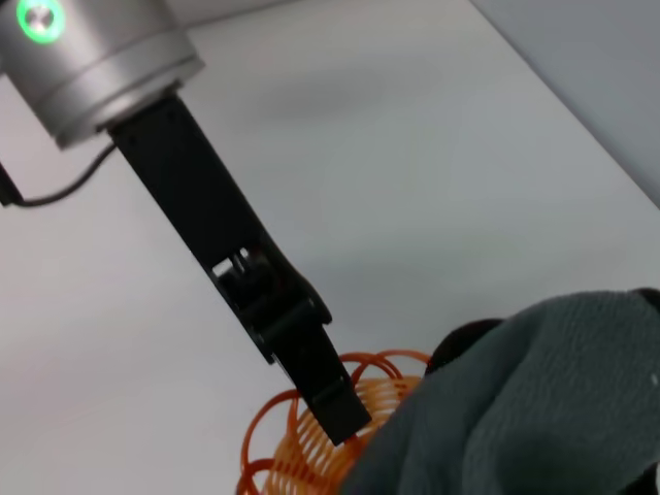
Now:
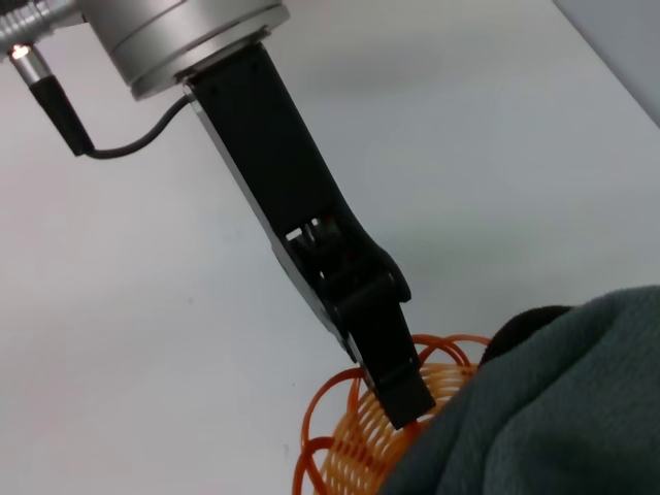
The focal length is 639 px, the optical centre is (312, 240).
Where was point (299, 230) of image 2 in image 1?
[229, 262]
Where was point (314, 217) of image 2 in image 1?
[241, 248]
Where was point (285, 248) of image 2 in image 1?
[212, 280]
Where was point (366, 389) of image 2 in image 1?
[305, 408]
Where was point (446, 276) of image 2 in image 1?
[396, 290]
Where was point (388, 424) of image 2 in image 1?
[328, 441]
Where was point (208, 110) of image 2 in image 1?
[128, 158]
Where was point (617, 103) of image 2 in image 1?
[555, 112]
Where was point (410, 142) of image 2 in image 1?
[359, 160]
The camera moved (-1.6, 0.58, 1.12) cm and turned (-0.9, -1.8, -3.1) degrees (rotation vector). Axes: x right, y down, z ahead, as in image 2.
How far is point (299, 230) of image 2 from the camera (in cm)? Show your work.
In image 1: (229, 262)
Lens distortion: small
Without the rotation = (229, 262) rotated by (0.9, 1.8, 3.1) degrees = (249, 248)
Shift in x = 249 − 299 = -50 px
Pixels from centre = 249 − 312 = -63 px
Depth = (focal length × move right − pixels from centre × move ahead) / shift = (639 × (-1.6) − (-63) × 1.12) / (-50) = (-1022.4 − (-70.56)) / (-50) = -951.84 / (-50) = 19.0 cm
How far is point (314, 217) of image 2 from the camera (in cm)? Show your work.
In image 1: (241, 248)
Lens distortion: small
Without the rotation = (241, 248) rotated by (0.9, 1.8, 3.1) degrees = (261, 235)
Shift in x = 261 − 314 = -53 px
Pixels from centre = 261 − 312 = -51 px
Depth = (focal length × move right − pixels from centre × move ahead) / shift = (639 × (-1.6) − (-51) × 1.12) / (-53) = (-1022.4 − (-57.12)) / (-53) = -965.28 / (-53) = 18.2 cm
